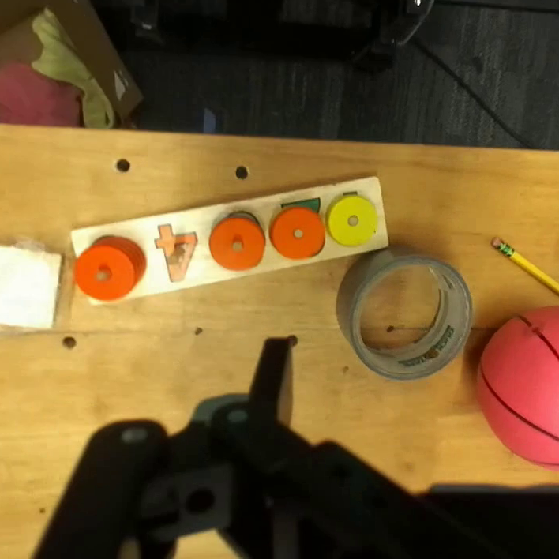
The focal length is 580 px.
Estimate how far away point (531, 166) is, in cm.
44.9
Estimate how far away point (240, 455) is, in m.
0.104
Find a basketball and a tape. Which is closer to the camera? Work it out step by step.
Basketball: at (546, 386), depth ≈ 37.4 cm
Tape: at (456, 331), depth ≈ 41.9 cm
Comparison: 37.4 < 41.9
Closer: basketball
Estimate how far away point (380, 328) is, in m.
0.453
